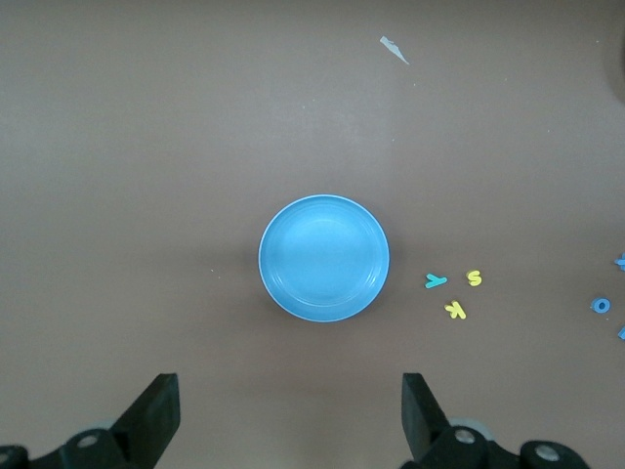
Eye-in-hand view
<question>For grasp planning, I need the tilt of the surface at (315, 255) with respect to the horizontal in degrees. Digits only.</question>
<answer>1</answer>
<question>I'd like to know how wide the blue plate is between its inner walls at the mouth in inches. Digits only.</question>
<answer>7.3</answer>
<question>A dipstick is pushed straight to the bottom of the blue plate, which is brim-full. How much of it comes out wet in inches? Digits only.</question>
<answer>0.8</answer>
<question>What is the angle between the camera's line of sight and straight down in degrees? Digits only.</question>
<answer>9</answer>
